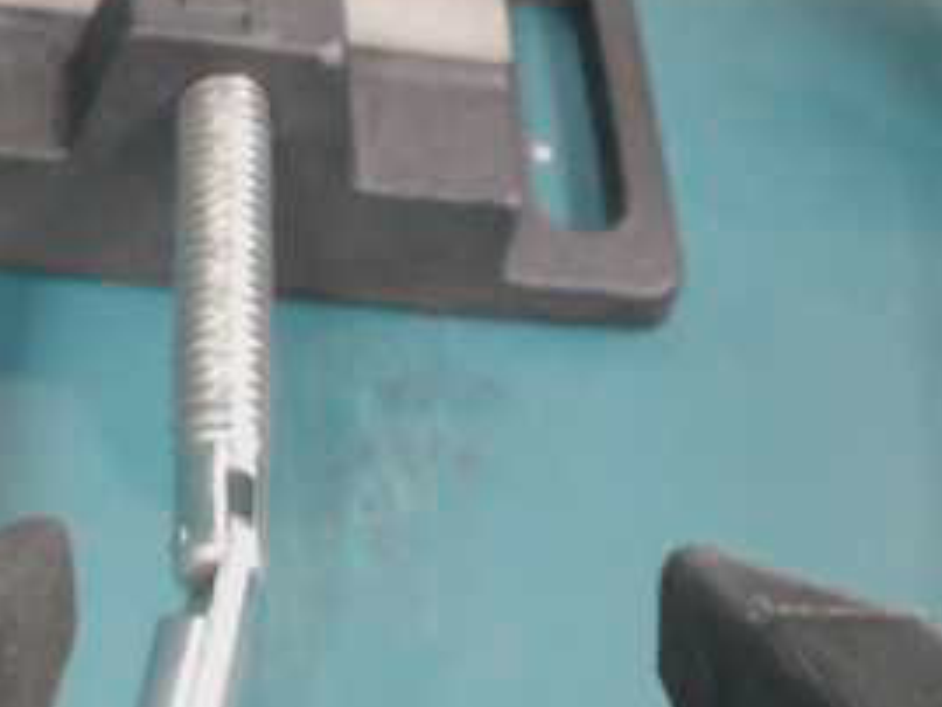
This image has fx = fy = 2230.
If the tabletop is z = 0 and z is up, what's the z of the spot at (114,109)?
3.8 cm
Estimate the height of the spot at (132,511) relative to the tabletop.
0.0 cm
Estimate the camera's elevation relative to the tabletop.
26.9 cm
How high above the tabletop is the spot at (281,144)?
3.6 cm
